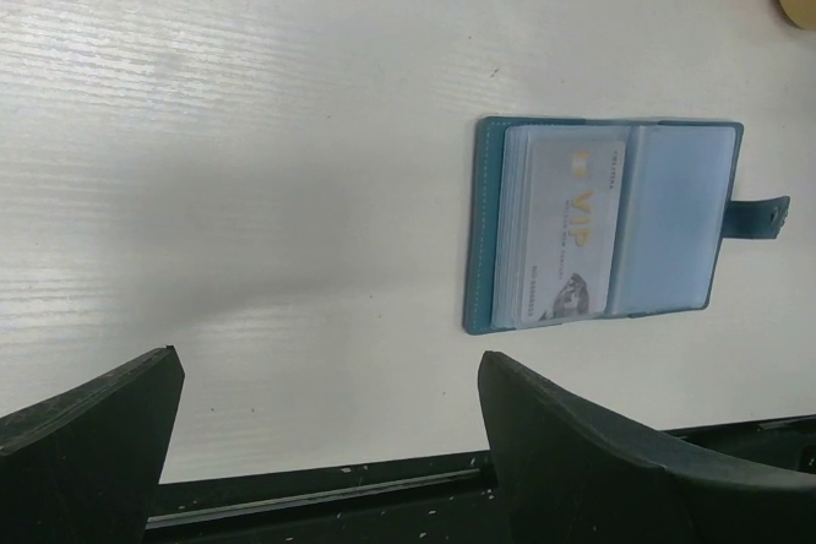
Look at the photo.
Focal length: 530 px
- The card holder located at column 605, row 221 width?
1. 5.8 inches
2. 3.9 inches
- 2
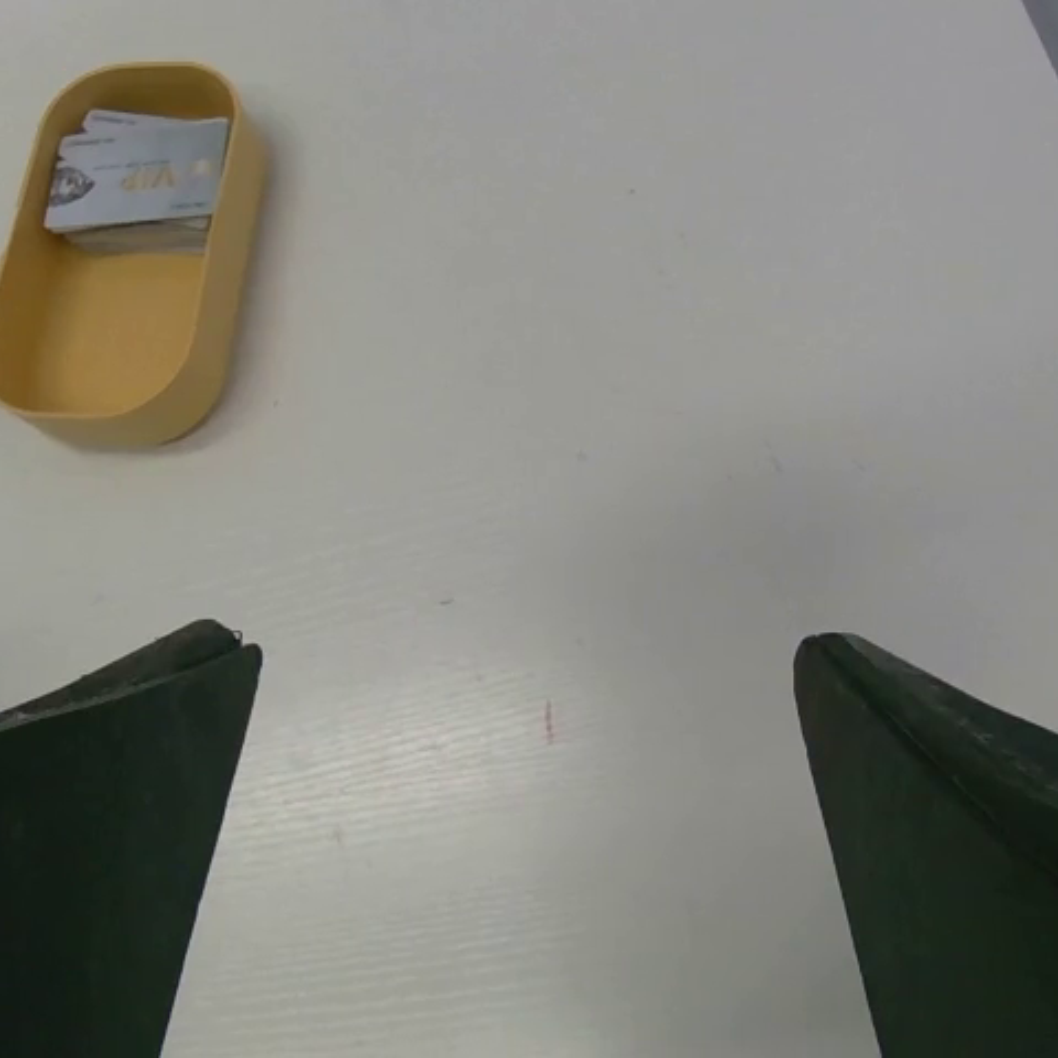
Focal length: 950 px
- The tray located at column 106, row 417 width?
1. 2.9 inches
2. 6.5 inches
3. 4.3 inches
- 3
